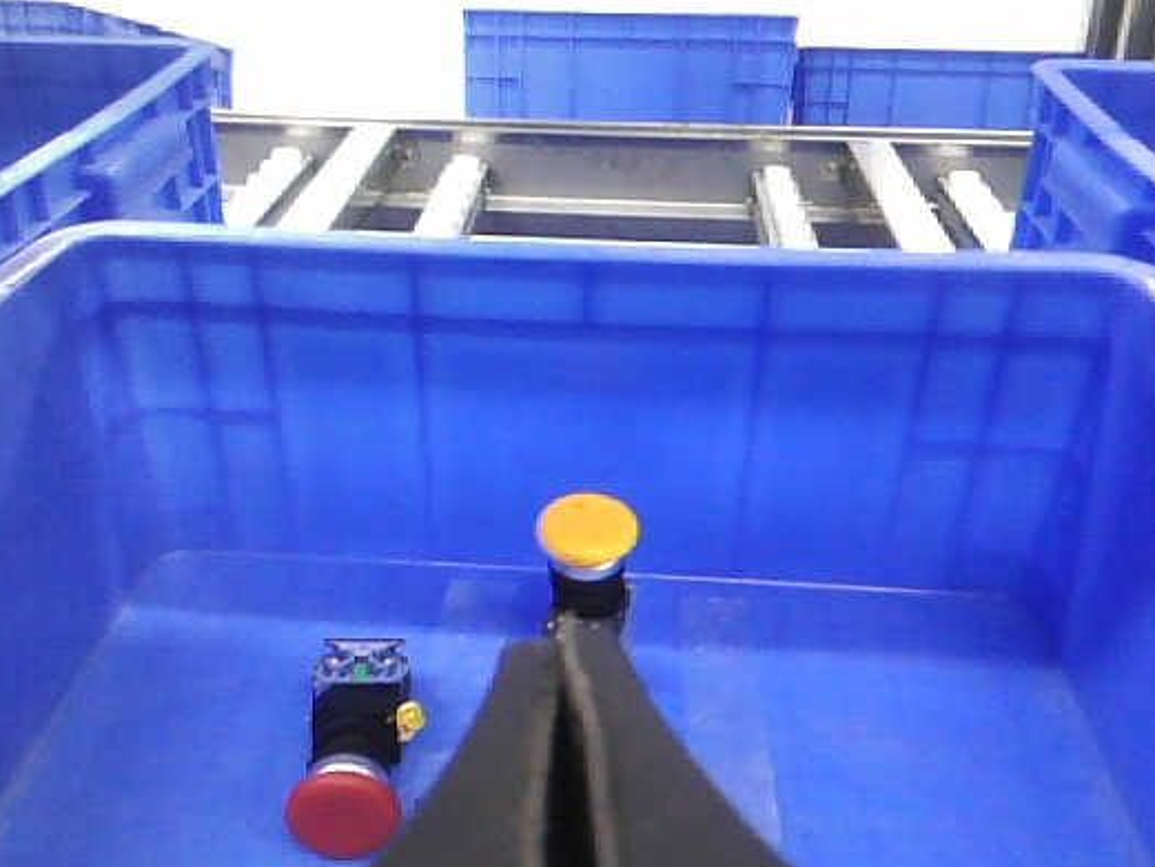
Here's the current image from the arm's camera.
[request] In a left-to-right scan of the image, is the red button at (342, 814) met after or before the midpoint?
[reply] Before.
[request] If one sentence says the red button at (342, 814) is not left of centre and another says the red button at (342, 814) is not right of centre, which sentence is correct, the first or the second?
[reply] The second.
